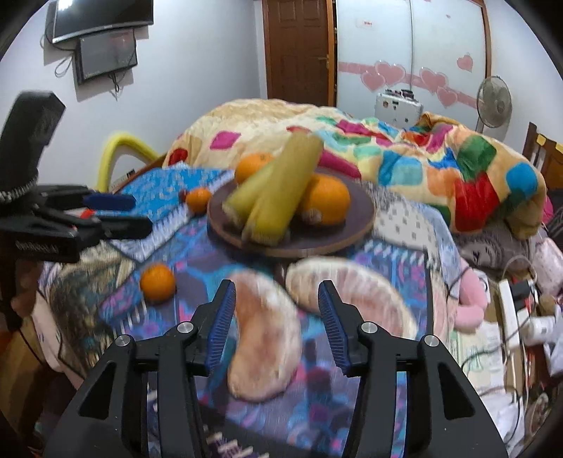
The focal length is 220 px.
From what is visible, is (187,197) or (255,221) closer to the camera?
(255,221)

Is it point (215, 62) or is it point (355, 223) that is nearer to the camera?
point (355, 223)

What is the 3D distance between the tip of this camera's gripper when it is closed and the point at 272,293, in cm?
1.9

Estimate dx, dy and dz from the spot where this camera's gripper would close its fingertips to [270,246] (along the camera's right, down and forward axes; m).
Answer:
(-0.006, -0.026, 0.055)

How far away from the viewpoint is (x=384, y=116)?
1316 mm

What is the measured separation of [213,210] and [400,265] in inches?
8.09

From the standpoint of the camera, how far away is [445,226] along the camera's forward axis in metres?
0.327

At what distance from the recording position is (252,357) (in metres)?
0.118

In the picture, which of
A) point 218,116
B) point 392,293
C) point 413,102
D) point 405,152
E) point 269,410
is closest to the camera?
point 269,410

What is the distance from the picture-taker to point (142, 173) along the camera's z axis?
2.118ft

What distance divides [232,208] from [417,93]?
2.065 meters

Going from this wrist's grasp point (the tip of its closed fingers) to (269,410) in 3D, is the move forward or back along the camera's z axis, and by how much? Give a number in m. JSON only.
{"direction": "back", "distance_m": 0.029}

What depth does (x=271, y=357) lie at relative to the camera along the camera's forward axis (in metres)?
0.116

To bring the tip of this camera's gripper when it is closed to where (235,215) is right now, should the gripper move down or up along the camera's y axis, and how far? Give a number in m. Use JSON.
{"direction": "up", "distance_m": 0.054}

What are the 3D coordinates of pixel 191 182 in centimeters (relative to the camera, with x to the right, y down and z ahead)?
(-14.4, -8.9, 35.0)

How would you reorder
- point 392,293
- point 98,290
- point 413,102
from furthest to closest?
point 413,102 → point 98,290 → point 392,293

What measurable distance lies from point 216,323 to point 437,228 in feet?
1.392

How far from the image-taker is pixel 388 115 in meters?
1.289

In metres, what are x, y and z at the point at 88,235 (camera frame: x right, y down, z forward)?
(-0.116, 0.001, 0.098)

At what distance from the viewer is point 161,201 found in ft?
0.995

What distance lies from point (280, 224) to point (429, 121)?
1.034 m

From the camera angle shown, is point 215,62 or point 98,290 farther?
point 215,62

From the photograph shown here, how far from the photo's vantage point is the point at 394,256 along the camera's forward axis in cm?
19.4

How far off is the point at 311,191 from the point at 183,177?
26.6 centimetres

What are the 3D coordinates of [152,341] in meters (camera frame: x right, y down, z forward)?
(-0.049, 0.043, 0.068)

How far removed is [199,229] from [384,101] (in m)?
1.677

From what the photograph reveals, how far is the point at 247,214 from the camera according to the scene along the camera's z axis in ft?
0.648
